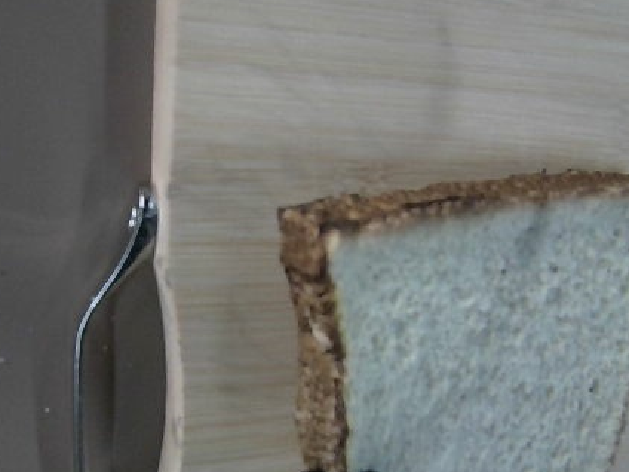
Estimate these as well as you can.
### What's the depth of the spot at pixel (150, 316) in this frame?
16.3 centimetres, roughly.

### In this picture, how far from the camera is the spot at pixel (68, 259)?
Estimated at 15.6 centimetres.

### Need depth of the spot at pixel (435, 354) from the camera.
It's 15.1 centimetres away.

### Find out if the spot at pixel (0, 364) is farther than 40 centimetres from the camera
Yes or no?
No

